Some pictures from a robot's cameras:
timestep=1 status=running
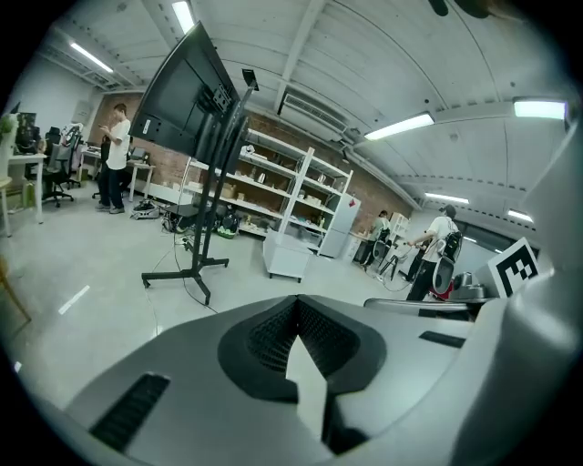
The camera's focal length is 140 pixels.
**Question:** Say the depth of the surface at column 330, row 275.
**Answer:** 7.6 feet

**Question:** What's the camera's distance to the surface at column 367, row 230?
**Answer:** 13.7 feet

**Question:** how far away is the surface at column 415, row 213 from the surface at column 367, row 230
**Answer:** 8.4 feet

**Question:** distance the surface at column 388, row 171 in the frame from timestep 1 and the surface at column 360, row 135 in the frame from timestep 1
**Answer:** 6.0 feet

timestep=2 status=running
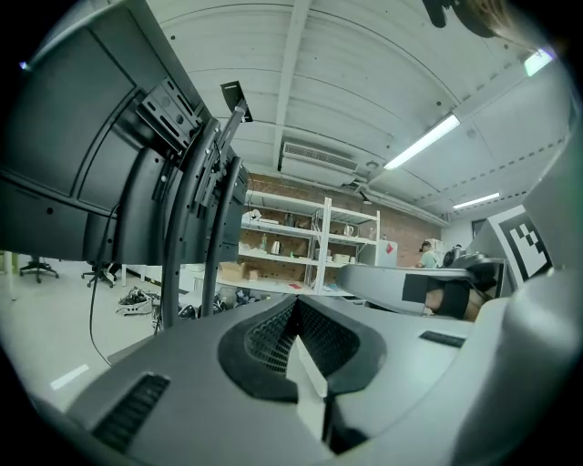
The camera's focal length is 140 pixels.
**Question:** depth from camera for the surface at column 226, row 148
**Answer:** 1.7 feet

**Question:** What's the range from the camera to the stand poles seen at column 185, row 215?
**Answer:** 1.0 feet

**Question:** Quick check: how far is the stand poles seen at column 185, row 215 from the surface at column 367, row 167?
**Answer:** 9.8 feet

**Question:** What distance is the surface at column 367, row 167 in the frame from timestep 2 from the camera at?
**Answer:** 7.9 feet

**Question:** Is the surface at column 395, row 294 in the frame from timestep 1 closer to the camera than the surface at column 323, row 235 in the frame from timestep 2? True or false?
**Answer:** false

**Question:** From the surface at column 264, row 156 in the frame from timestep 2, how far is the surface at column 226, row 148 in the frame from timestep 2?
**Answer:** 7.6 feet

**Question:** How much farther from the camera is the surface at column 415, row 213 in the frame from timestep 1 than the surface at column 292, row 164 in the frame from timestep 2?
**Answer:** 7.2 feet

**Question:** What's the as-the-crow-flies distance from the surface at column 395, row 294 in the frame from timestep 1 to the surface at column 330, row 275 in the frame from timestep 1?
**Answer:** 5.5 feet

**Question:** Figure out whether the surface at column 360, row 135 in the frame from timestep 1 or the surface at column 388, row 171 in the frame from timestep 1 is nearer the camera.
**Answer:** the surface at column 360, row 135 in the frame from timestep 1

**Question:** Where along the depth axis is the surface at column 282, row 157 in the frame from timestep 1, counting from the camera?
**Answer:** 9.4 feet

